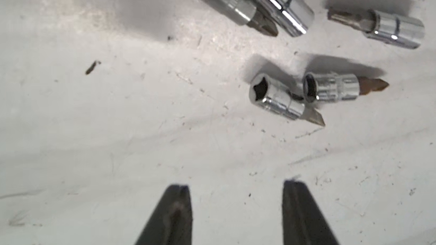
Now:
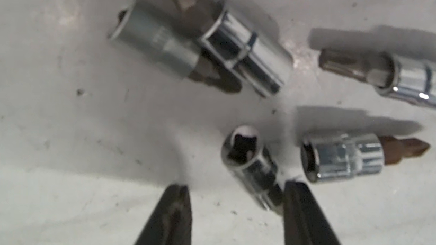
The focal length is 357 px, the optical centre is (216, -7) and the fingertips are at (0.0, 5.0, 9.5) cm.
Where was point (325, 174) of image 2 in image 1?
[322, 97]
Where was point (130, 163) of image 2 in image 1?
[196, 91]
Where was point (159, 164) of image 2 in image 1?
[215, 92]
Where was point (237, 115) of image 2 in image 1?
[272, 54]
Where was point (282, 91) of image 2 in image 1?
[304, 34]
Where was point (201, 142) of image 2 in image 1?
[245, 75]
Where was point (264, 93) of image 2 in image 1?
[293, 36]
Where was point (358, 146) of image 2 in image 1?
[344, 81]
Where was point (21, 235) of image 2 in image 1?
[113, 149]
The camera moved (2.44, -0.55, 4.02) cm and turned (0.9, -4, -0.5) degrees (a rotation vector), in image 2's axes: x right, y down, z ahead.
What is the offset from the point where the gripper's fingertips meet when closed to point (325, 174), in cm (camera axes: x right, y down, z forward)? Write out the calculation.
Same point in image 1: (322, 97)
Lens distortion: small
With the camera's turn undone = (322, 97) rotated by (-0.9, 4, 0.5) degrees = (349, 107)
Disparity in y = 107 - 174 = -67 px
Pixels from centre = 107 - (-7) = 114 px
Depth = (focal length * move down - pixels from centre * move ahead) / disparity = (357 * (-0.55) - 114 * 4.02) / (-67) = (-196.35 - 458.28) / (-67) = -654.63 / (-67) = 9.8 cm
Right of the camera: about 3.0 cm
Down from the camera: about 4.7 cm
From the fingertips = (right, down, depth) - fingertips = (3.0, 4.7, 9.8) - (0.0, 5.0, 9.5) = (3.0, -0.3, 0.3) cm
Between the fingers? maybe
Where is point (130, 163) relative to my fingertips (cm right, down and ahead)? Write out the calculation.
Same point in image 1: (196, 91)
Lens distortion: small
With the camera's turn undone = (196, 91) rotated by (-0.9, 4, 0.5) degrees = (220, 97)
Disparity in x = 220 - 130 = 90 px
Pixels from centre = 220 - 216 = 4 px
Depth = (focal length * move right - pixels from centre * move ahead) / disparity = (357 * 2.44 - 4 * 4.02) / 90 = (871.08 - 16.08) / 90 = 855 / 90 = 9.5 cm
Right of the camera: about -2.3 cm
Down from the camera: about 4.3 cm
From the fingertips = (right, down, depth) - fingertips = (-2.3, 4.3, 9.5) - (0.0, 5.0, 9.5) = (-2.3, -0.7, 0.0) cm
Between the fingers? maybe
